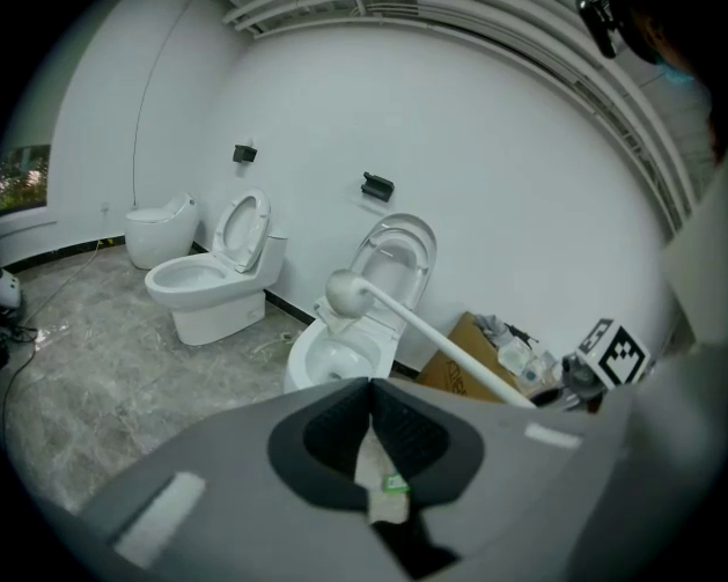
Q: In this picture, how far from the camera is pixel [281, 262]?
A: 102.5 cm
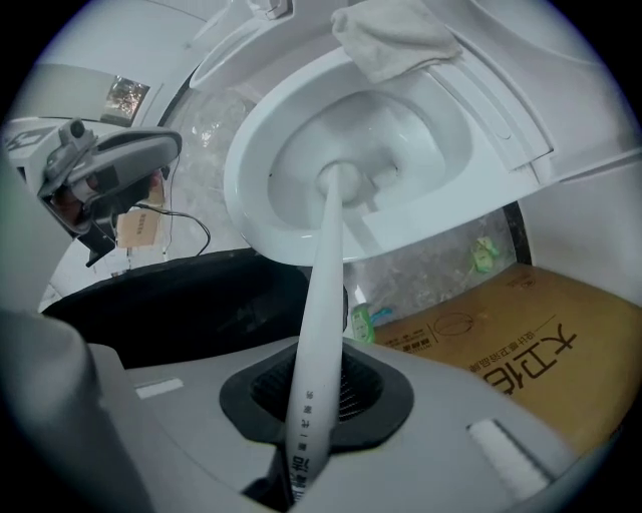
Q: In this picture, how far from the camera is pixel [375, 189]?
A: 41.1 cm
